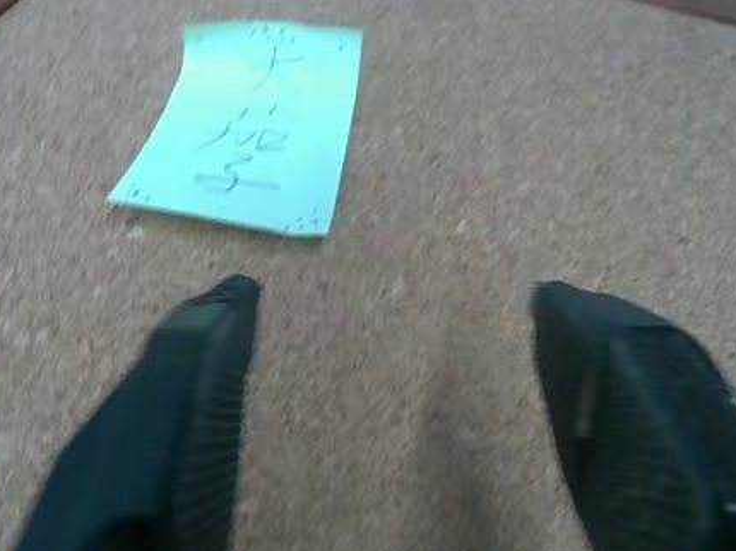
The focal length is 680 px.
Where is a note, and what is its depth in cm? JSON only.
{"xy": [245, 149], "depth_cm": 17.3}
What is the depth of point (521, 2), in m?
0.229
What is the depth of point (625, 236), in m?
0.166
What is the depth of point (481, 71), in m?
0.203
